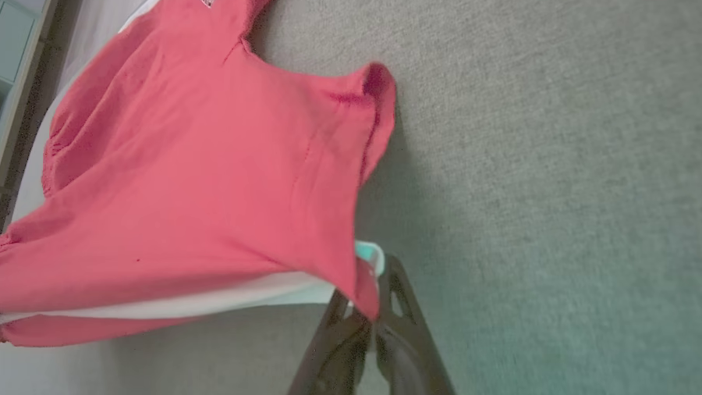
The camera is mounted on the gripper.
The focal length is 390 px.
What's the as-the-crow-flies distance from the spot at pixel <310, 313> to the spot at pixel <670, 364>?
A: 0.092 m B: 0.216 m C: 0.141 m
C
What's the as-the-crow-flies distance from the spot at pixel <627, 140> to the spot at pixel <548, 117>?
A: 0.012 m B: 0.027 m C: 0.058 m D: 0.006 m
B
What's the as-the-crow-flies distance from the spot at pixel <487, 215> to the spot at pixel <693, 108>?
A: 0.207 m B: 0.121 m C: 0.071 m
C
